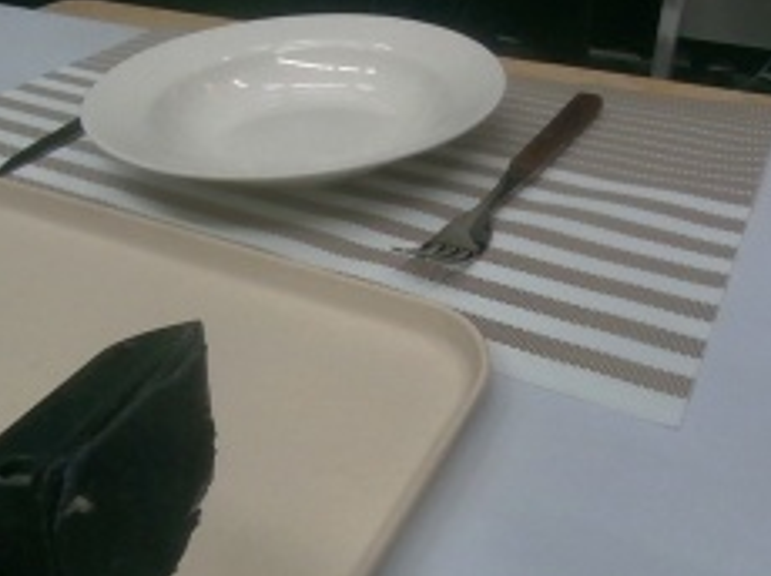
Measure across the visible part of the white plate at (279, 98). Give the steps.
Physical size ≈ 20.6 cm
Edges: (88, 97), (497, 97)
Size in the image = 497 - 88 = 409 px
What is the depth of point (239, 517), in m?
0.209
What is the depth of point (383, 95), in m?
0.415
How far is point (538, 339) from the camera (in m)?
0.267
